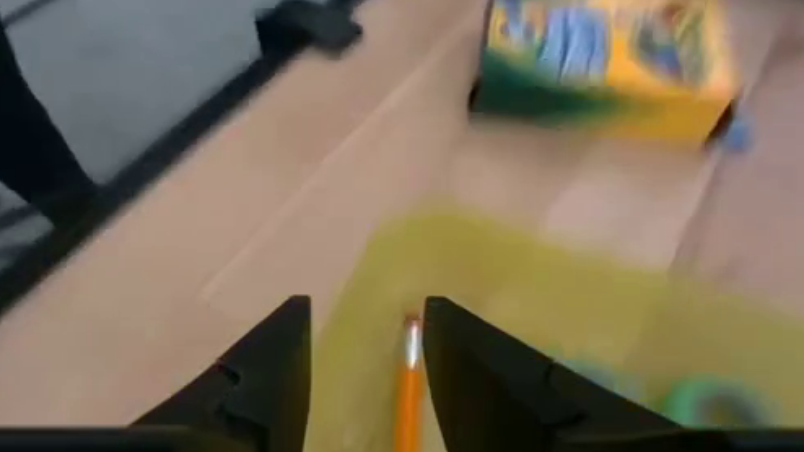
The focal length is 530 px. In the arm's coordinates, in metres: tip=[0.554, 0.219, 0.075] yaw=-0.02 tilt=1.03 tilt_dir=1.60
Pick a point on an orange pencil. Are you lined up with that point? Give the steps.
Orange pencil: pixel (409, 402)
Going straight down, the gripper lands at: (374, 426)
Offset right in the picture ~ 0.011 m
Offset up in the picture ~ 0.006 m
Picture right, in the arm's axes = (cos(yaw), sin(yaw)) = (cos(-0.02), sin(-0.02)) = (1.000, -0.020)
Picture up, in the arm's axes = (-sin(yaw), cos(yaw)) = (0.020, 1.000)
Move = offset right * picture right + offset up * picture up = 0.011 * (1.000, -0.020) + 0.006 * (0.020, 1.000) = (0.011, 0.006) m
Goal = tip + move = (0.554, 0.219) + (0.011, 0.006) = (0.565, 0.225) m
Distance to move = sqrt(0.011**2 + 0.006**2) = 0.013 m
Lined up (within 0.02 m)? 0.013 < 0.02, so yes
